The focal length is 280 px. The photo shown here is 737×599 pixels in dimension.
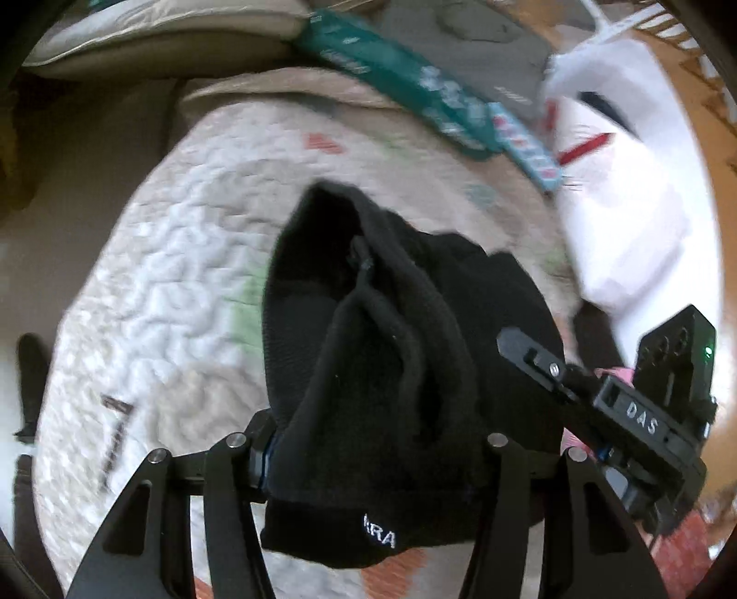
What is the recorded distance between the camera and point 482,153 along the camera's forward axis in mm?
351

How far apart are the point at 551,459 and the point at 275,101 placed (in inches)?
14.62

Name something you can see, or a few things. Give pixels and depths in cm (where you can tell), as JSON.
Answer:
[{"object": "black pants", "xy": [368, 332]}, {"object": "quilted bed cover", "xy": [151, 276], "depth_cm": 13.2}, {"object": "white bag", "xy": [631, 184]}]

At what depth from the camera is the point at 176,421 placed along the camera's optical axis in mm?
112

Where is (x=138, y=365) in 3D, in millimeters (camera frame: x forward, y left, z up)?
(112, 121, -29)

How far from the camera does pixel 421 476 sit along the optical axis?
0.08 metres

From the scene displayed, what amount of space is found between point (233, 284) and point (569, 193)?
613 mm

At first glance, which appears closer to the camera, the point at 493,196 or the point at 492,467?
the point at 492,467

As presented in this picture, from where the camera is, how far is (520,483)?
59mm

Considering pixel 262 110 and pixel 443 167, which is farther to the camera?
pixel 443 167

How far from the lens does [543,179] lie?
0.45m

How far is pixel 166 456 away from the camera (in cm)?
6.7

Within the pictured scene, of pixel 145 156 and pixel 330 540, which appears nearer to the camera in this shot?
pixel 330 540

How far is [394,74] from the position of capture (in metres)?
0.27

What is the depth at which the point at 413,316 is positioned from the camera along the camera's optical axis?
108 millimetres

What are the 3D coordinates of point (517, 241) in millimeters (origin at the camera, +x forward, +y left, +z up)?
(460, -276, 126)

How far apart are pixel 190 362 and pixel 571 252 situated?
65.9cm

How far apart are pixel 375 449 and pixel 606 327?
65.1 cm
